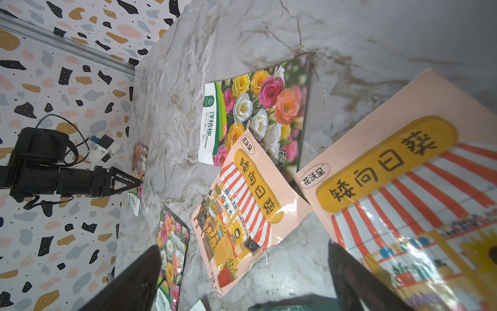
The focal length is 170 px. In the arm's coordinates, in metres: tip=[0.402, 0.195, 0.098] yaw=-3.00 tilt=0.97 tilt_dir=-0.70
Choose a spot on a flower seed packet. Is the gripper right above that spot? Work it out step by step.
Flower seed packet: pixel (257, 101)
Spot straight below the gripper: (309, 231)
Offset right in the picture: about -0.050 m
Offset up in the picture: about 0.128 m
Picture right, in the arm's axes = (cos(yaw), sin(yaw)) = (cos(-3.00), sin(-3.00)) = (-0.990, -0.141)
Picture up, in the arm's axes = (-sin(yaw), cos(yaw)) = (0.141, -0.990)
Move = offset right * picture right + offset up * picture up = -0.050 * (-0.990, -0.141) + 0.128 * (0.141, -0.990) = (0.068, -0.120) m
Target = tip + move = (0.402, 0.195) + (0.068, -0.120) = (0.470, 0.075) m
Length of the move = sqrt(0.068^2 + (-0.120)^2) = 0.138 m
Lined up (within 0.02 m)? 0.138 >= 0.02, so no
